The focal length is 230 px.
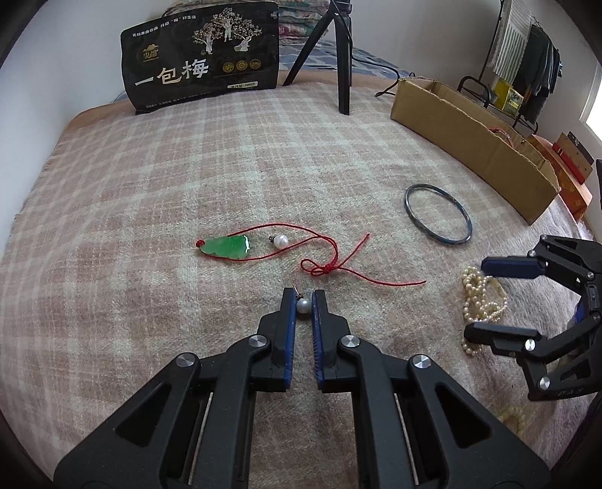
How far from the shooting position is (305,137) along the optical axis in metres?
0.217

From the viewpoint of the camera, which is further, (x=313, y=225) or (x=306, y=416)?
(x=313, y=225)

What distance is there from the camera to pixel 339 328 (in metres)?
0.089

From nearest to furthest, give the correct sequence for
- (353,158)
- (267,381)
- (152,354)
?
(267,381) < (152,354) < (353,158)

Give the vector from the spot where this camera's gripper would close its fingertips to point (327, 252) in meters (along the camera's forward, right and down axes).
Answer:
(0.009, 0.016, -0.025)

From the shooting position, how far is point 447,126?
0.219m

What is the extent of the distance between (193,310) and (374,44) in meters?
1.838

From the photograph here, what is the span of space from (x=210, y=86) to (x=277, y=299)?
1.022 feet

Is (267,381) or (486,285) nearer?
(267,381)

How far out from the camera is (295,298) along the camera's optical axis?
0.373 ft

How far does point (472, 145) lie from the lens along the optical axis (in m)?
0.205

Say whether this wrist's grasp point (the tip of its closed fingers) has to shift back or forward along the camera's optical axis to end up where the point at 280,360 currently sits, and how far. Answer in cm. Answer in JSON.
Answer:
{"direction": "back", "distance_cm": 5.8}

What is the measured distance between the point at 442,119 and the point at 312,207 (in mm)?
213

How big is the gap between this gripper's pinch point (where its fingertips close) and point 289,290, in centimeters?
1.8

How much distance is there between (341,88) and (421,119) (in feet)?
0.382

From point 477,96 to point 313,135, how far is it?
2.033 meters

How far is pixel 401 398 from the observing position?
0.061 meters

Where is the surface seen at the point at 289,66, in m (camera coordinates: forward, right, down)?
(0.471, -0.032, -0.434)

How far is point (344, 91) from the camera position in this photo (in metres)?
0.268

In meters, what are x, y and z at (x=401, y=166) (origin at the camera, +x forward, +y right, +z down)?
(0.204, 0.097, -0.070)

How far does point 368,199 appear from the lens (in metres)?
0.171

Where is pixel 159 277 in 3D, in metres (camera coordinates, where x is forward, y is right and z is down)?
(0.116, -0.084, 0.023)

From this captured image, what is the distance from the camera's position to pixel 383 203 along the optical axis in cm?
17.0

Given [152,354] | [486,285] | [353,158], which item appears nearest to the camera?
[152,354]

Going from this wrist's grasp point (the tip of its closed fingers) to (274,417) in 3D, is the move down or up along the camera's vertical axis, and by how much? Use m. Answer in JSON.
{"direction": "down", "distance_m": 0.049}

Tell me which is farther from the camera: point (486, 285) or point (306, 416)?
point (486, 285)

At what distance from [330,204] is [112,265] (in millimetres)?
159
